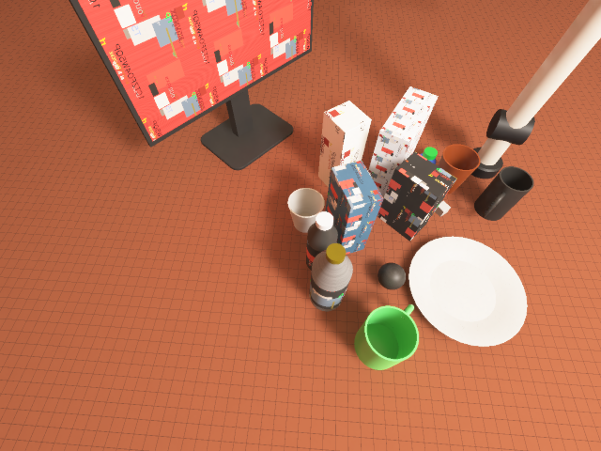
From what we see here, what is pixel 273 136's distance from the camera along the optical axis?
2.828 feet

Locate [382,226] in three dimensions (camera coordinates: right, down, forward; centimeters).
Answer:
(19.1, 0.3, 72.7)

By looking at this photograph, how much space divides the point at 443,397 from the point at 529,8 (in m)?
1.53

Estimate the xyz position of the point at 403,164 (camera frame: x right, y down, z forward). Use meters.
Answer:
(0.198, -0.117, 0.604)

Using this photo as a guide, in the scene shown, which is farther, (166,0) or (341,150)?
(341,150)

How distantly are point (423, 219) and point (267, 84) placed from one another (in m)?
0.67

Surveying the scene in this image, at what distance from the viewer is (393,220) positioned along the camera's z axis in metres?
0.70

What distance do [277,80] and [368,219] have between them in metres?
0.66

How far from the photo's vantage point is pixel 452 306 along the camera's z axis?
0.63m

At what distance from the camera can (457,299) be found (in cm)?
63.6

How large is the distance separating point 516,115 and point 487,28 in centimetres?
77.4

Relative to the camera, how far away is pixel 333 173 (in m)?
0.56

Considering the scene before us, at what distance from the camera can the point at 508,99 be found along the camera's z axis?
0.97 metres

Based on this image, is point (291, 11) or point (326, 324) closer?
point (326, 324)

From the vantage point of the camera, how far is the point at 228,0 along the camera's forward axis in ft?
1.94

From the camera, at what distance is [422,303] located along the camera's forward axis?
616 millimetres

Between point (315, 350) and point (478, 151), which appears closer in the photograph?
point (315, 350)
